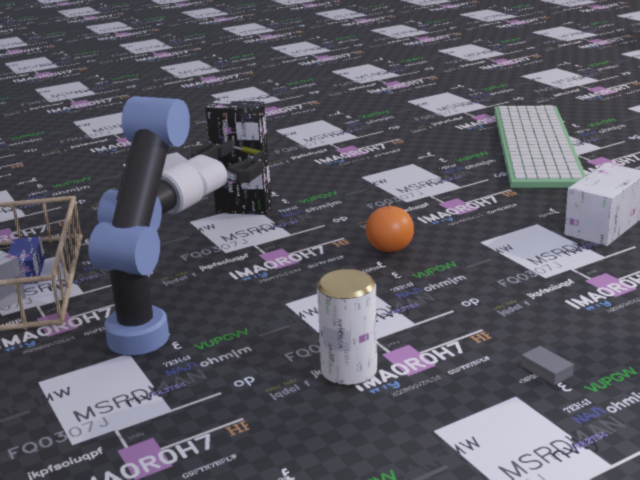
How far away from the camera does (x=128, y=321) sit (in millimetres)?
1130

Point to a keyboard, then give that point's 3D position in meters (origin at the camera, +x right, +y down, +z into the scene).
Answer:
[537,147], at (0.406, -0.173, 1.704)

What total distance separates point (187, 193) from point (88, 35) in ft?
5.79

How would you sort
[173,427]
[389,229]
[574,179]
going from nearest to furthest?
[173,427] < [389,229] < [574,179]

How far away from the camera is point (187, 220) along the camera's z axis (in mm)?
1512

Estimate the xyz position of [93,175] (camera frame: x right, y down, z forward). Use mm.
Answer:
(-428, -122, 1724)

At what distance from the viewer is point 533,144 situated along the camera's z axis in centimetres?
172.2

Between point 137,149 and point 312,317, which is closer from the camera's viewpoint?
point 137,149

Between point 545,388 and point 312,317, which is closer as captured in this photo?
point 545,388

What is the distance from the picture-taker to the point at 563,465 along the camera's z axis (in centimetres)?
91.4

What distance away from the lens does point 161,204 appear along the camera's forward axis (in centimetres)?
125.2

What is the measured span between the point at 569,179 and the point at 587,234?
0.709ft

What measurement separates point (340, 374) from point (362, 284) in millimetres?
110

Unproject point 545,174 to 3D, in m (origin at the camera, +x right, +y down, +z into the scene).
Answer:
(0.390, -0.113, 1.580)

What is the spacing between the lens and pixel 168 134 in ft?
3.67

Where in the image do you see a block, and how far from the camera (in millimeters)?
[547,365], 1047 millimeters

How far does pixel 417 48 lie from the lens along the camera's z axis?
8.242 ft

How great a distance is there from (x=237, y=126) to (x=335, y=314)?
537 millimetres

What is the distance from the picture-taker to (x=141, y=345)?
3.701 ft
